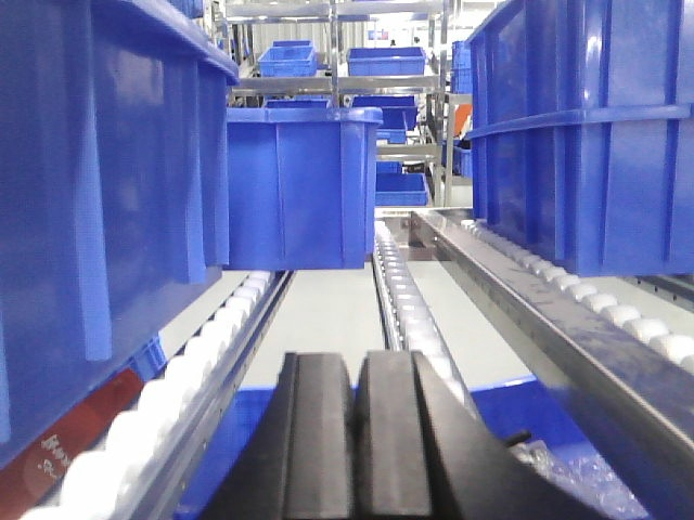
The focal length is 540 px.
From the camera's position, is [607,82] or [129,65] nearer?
[129,65]

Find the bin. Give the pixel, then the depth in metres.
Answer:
(98, 185), 0.222 metres

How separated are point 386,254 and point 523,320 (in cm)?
31.1

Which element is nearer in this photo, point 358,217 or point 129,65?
point 129,65

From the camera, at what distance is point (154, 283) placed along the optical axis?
0.332 meters

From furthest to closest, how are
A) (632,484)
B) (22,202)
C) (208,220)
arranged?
(208,220)
(632,484)
(22,202)

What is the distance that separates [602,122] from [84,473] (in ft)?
1.710

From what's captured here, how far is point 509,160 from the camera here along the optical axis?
2.346 feet

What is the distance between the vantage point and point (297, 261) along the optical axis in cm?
58.9

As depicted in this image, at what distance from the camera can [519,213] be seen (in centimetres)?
69.9

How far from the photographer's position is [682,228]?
1.795ft

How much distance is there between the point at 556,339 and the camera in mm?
303

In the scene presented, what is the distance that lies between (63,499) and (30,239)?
106 mm

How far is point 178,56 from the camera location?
27.1 centimetres

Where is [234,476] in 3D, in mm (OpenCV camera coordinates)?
(-15, 33, 75)

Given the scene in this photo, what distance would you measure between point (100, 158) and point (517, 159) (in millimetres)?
565

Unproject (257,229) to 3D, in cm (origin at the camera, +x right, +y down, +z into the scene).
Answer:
(-9.6, -1.4, 58.3)

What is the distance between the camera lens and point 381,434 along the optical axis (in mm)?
85
